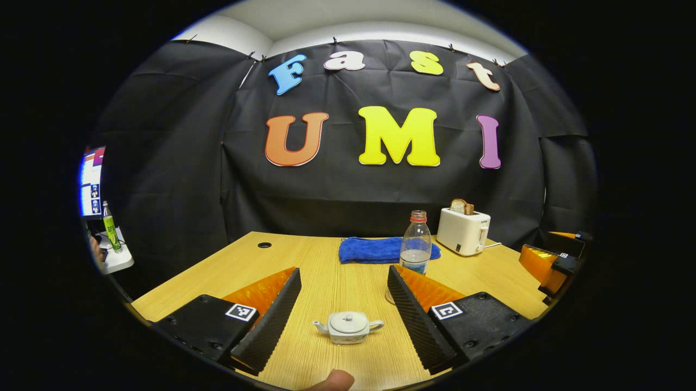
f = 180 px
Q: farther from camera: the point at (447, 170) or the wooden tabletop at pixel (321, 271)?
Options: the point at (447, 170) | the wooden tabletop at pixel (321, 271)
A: the point at (447, 170)
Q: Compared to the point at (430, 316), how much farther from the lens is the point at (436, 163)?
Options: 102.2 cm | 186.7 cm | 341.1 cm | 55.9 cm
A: 55.9 cm
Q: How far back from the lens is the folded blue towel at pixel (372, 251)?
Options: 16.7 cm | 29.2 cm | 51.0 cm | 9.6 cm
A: 51.0 cm
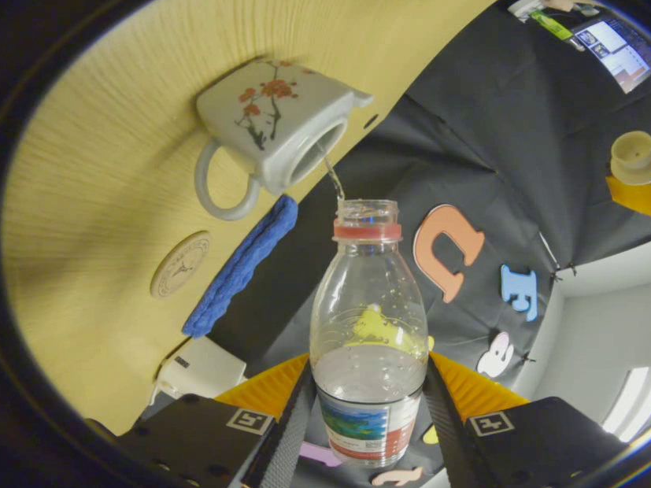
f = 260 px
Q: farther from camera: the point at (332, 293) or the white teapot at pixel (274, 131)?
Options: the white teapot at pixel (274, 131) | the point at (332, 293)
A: the point at (332, 293)
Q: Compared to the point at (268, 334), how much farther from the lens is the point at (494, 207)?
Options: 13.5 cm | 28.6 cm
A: 28.6 cm
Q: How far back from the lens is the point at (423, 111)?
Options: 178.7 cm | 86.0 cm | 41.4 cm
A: 86.0 cm
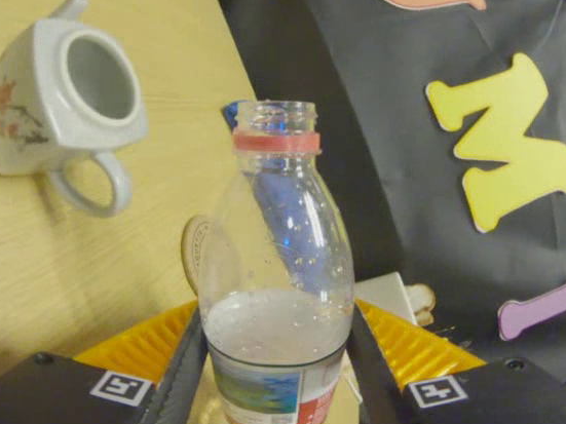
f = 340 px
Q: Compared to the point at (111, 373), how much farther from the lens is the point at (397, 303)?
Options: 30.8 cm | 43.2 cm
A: 43.2 cm
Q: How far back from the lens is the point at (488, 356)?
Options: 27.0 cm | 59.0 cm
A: 59.0 cm
